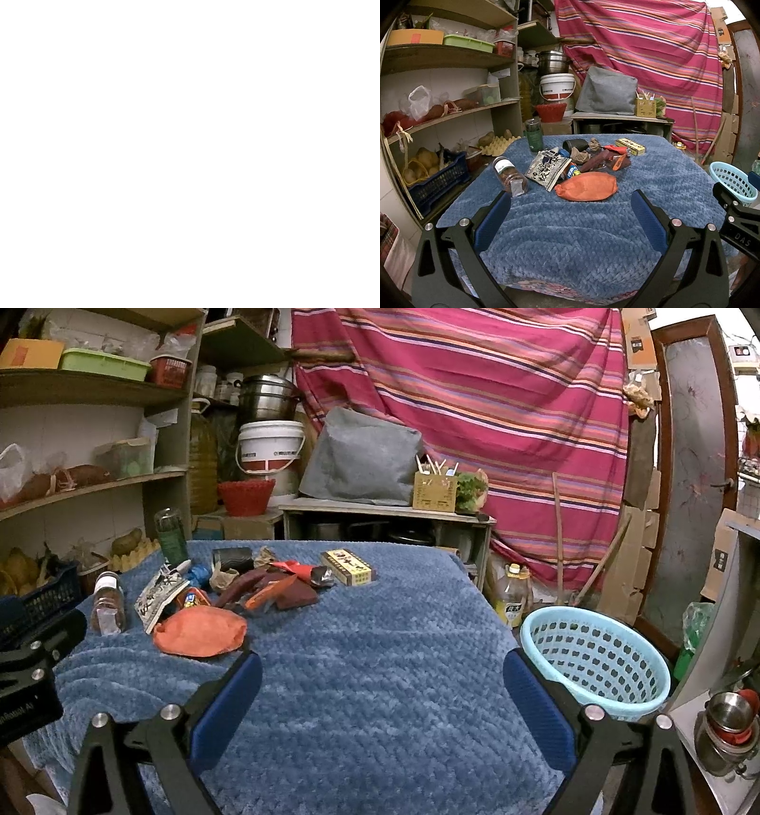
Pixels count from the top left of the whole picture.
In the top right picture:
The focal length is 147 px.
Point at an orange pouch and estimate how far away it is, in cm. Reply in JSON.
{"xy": [586, 186], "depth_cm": 29.3}
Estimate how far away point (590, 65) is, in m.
1.193
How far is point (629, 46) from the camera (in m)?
1.023
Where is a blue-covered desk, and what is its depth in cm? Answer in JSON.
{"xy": [570, 232], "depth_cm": 21.3}
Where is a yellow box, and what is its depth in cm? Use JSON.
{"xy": [631, 145], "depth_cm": 51.3}
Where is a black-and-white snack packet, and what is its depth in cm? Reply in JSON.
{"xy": [547, 169], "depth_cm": 34.7}
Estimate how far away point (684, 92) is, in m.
1.073
